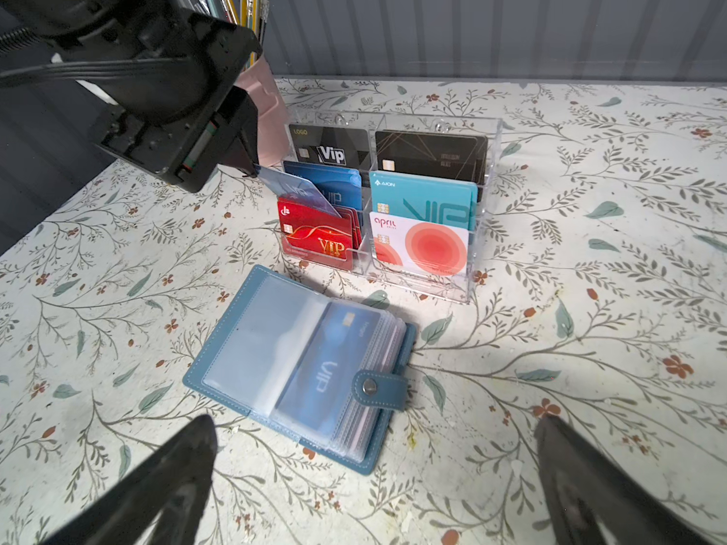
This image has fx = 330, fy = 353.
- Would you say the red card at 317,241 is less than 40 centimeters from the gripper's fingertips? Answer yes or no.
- Yes
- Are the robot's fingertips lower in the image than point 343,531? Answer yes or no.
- No.
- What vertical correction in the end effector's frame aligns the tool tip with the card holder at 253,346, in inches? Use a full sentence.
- The gripper's vertical error to the card holder at 253,346, expressed in its own frame, is 3.8 inches down.
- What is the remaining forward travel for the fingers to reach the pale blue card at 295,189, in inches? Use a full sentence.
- Only counting the approach direction, the pale blue card at 295,189 is forward of the fingertip plane by 8.7 inches.
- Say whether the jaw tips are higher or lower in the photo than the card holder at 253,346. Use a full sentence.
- The jaw tips are lower in the photo.
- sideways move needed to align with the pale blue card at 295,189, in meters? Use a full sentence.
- The lateral shift required before the jaws line up with the pale blue card at 295,189 is 0.071 meters to the left.
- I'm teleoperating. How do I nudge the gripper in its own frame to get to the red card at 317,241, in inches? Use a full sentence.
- The fingertips will meet the red card at 317,241 after a gripper-frame move of 2.2 inches to the left, 2.1 inches down and 9.0 inches forward.
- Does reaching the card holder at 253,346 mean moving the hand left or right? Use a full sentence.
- With the gripper as reference, the card holder at 253,346 sits to the left.
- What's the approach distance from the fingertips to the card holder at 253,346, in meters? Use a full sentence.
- Moving straight along its axis, the tool tip reaches the level of the card holder at 253,346 after 0.139 meters.
